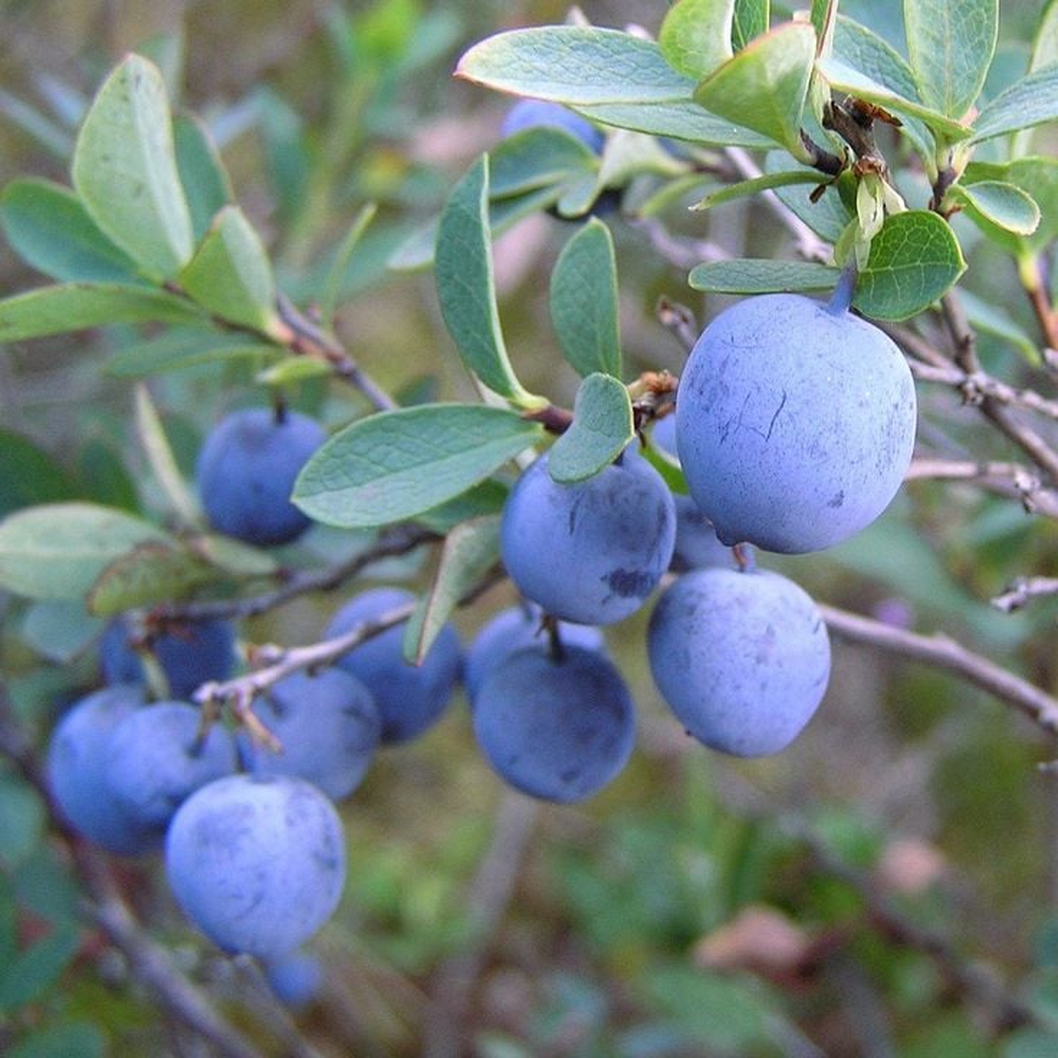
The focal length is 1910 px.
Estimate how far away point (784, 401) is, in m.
0.07
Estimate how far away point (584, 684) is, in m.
0.09
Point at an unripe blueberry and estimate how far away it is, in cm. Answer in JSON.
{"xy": [794, 423], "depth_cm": 7.1}
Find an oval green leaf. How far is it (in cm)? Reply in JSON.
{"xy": [408, 462], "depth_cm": 8.4}
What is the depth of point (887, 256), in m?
0.07
